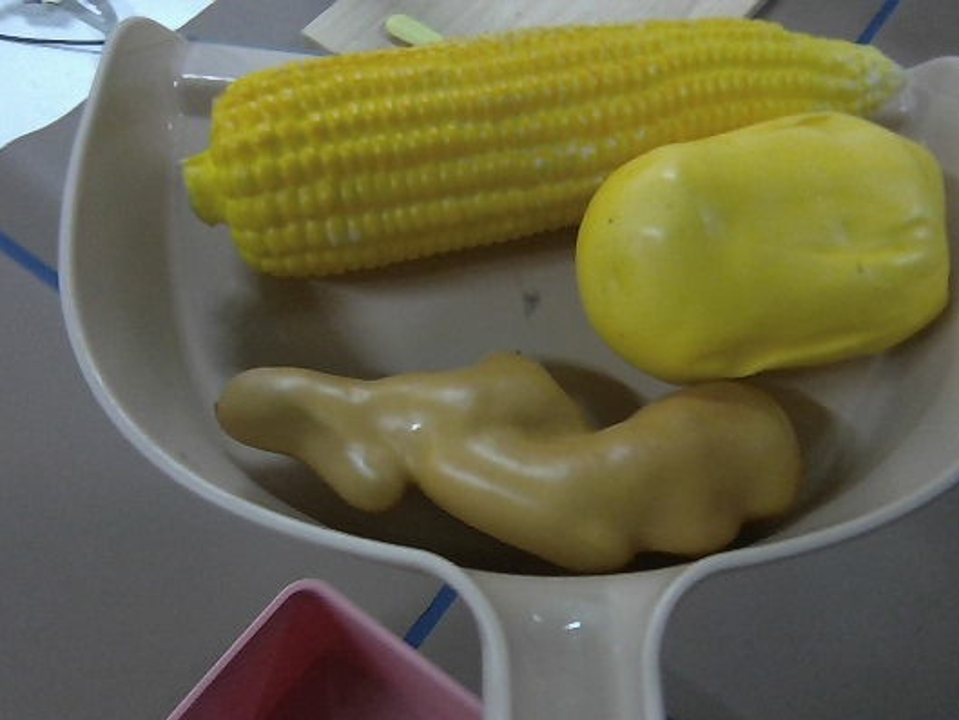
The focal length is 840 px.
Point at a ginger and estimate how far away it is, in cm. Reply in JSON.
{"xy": [501, 448], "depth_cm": 16.2}
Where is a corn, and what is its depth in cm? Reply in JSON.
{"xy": [372, 158], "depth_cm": 18.5}
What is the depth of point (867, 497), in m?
0.164
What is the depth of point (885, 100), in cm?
21.6
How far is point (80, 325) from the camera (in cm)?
16.8
